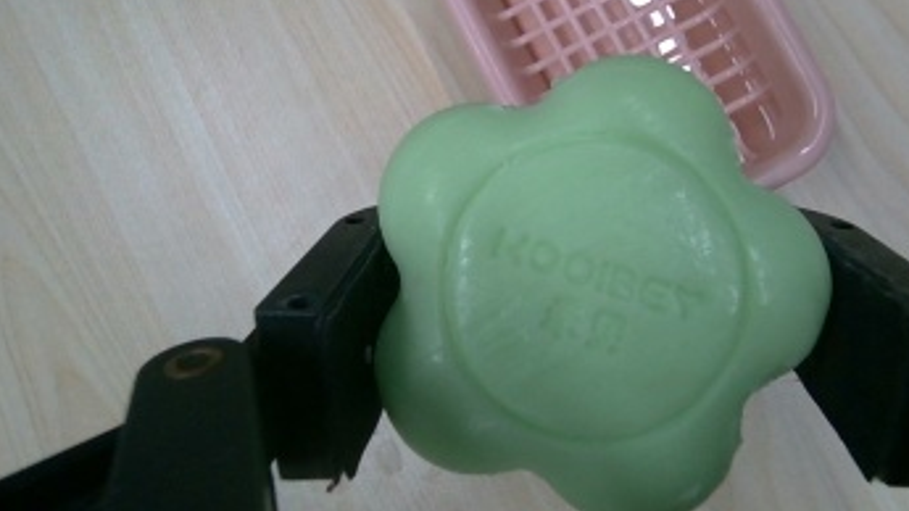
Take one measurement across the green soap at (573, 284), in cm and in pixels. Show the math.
Physical span ≈ 5.6 cm
Edges: (405, 281), (829, 289)
Apparent span = sqrt((829 - 405)^2 + (289 - 281)^2) = 424 px
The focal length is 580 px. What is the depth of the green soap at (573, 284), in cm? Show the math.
Depth = focal length * physical span / apparent span = 580 * 5.6 / 424 = 7.7 cm
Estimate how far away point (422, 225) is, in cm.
7.4
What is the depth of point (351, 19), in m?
0.198
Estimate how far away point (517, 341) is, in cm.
7.1
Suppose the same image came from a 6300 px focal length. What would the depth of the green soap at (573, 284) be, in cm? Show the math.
Depth = focal length * physical span / apparent span = 6300 * 5.6 / 424 = 83.2 cm
